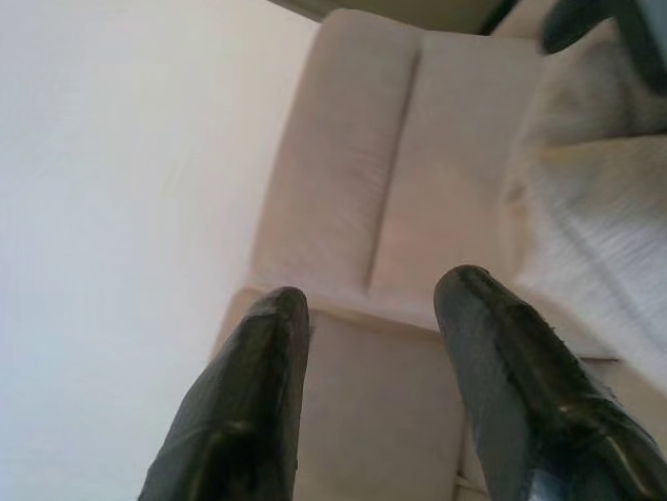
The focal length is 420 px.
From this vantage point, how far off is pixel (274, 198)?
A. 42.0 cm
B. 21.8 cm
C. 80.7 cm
C
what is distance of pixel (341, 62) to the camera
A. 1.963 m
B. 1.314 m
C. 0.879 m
C
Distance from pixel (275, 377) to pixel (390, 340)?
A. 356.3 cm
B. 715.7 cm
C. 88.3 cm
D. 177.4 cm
C
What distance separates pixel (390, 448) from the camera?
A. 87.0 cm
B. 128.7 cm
A
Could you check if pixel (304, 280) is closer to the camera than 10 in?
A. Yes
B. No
B
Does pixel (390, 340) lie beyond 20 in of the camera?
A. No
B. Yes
B
